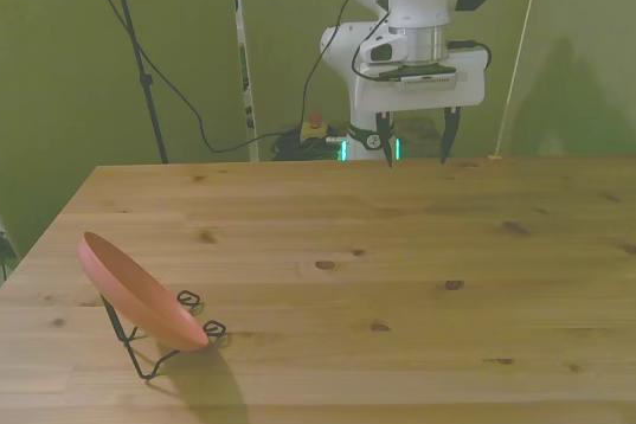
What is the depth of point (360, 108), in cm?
71.2
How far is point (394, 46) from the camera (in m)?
0.652
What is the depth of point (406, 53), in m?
0.651
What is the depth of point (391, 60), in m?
0.662
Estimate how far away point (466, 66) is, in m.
0.676
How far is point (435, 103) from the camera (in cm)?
70.4
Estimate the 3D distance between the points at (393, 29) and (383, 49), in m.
0.039
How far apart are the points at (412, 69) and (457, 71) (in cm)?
7.0
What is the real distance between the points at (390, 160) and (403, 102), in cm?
10.1
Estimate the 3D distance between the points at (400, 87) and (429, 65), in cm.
5.1
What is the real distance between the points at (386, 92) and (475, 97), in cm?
13.4
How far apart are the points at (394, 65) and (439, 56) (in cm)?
6.3
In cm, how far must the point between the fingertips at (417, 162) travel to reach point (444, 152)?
4.7
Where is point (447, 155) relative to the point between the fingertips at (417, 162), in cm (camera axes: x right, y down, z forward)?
4.3, -1.0, -2.1
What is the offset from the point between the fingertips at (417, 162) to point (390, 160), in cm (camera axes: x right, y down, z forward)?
-4.8, -0.3, -1.2
